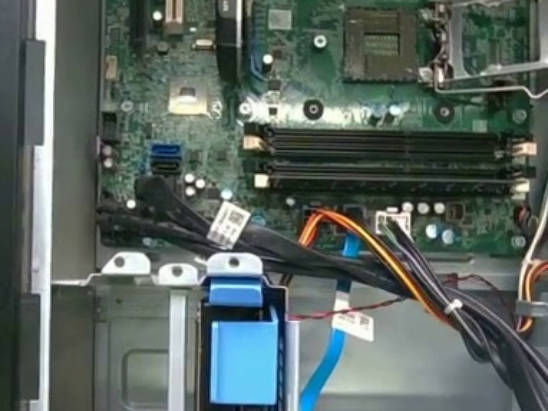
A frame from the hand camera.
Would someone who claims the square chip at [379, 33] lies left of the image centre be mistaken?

yes

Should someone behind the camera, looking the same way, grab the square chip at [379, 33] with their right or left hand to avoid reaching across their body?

right

